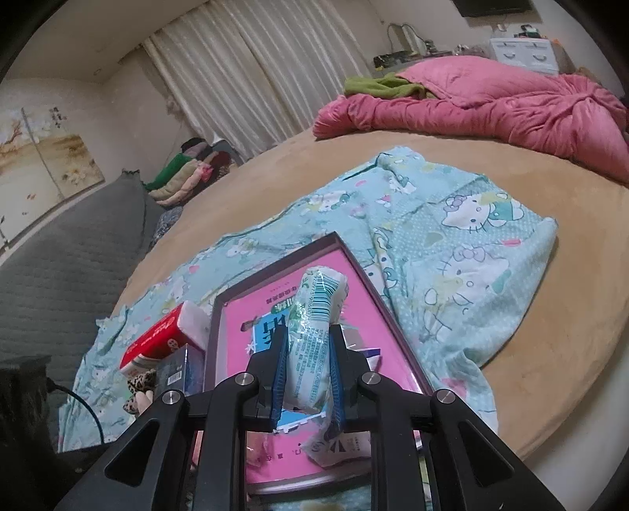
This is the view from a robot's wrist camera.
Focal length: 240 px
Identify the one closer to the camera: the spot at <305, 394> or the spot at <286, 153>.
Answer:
the spot at <305, 394>
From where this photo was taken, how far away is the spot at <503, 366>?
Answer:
0.5 ft
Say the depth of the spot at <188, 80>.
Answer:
6.0 ft
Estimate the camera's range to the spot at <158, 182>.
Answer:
5.4 ft
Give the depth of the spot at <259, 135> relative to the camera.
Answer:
8.0 ft
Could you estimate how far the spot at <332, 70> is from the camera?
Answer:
7.1 ft
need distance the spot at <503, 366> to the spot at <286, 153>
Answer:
4.2 ft
